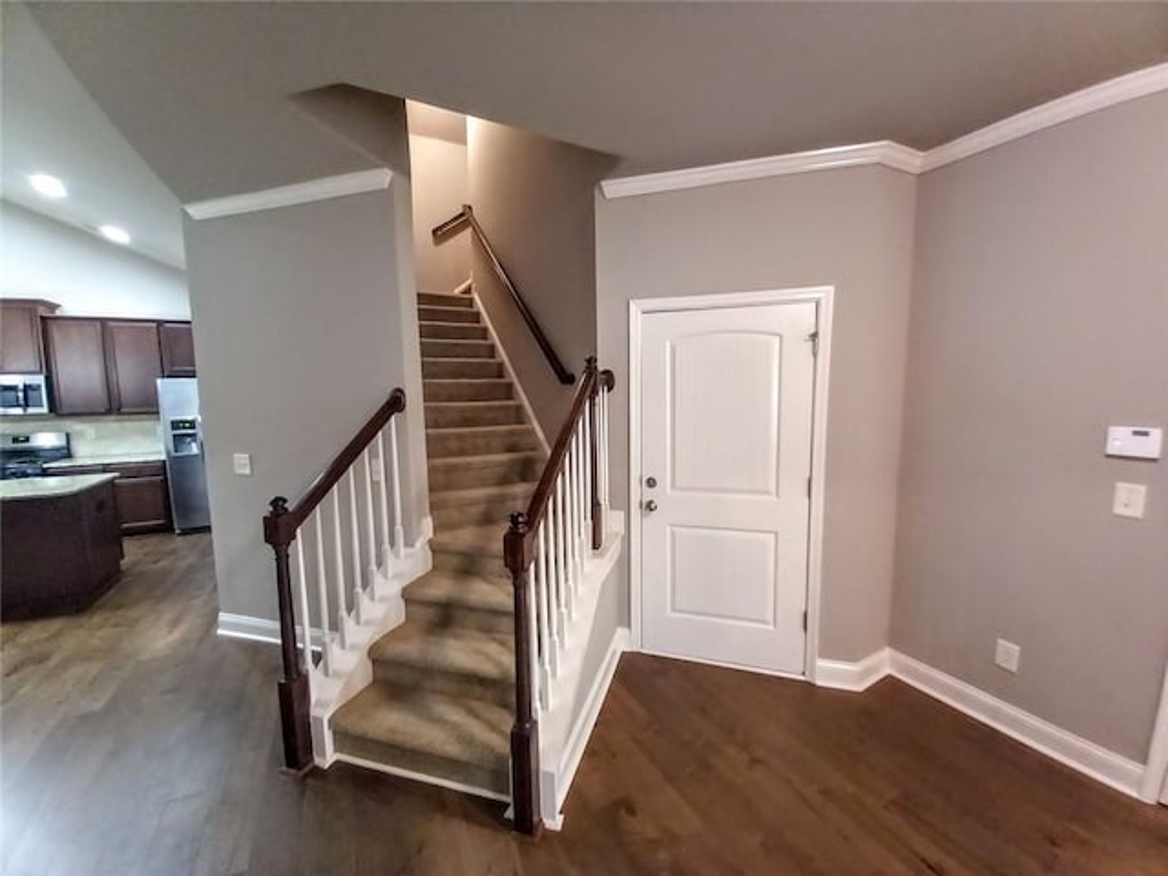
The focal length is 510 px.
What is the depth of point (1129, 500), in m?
1.836
